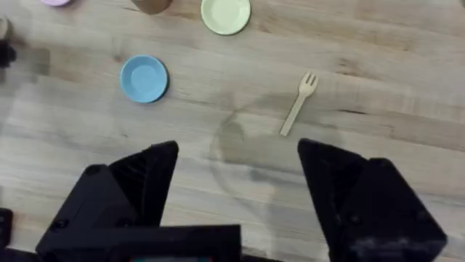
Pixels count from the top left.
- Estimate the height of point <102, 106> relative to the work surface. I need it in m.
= 0.000
